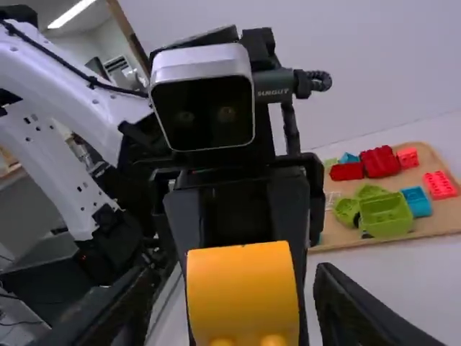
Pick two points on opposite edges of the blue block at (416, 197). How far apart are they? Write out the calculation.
Physical size ≈ 5.2 cm
Edges: (411, 187), (425, 216)
Size in pixels = √((425 - 411)² + (216 - 187)²) = 32 px
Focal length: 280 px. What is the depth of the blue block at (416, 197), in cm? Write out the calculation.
Distance = focal length · physical size / size in pixels = 280 · 5.2 / 32 = 45.5 cm
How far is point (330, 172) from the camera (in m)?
0.616
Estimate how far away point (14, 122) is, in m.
0.329
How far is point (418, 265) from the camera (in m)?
0.368
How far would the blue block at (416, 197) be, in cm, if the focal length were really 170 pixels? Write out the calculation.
Distance = focal length · physical size / size in pixels = 170 · 5.2 / 32 = 27.6 cm
